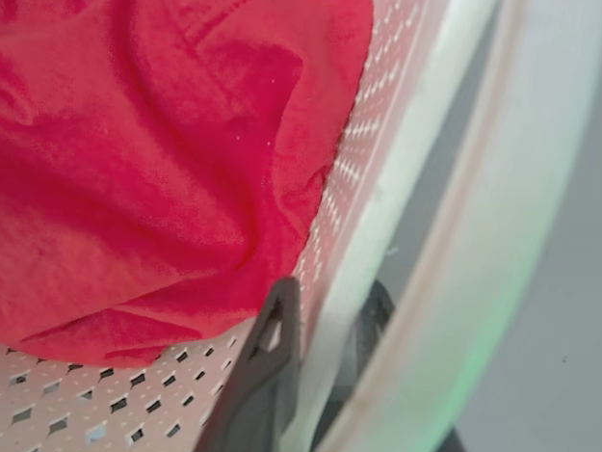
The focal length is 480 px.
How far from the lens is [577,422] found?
32.9 cm

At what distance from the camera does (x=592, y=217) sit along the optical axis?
33.9 cm

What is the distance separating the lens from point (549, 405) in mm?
328

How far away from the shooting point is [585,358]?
0.32m
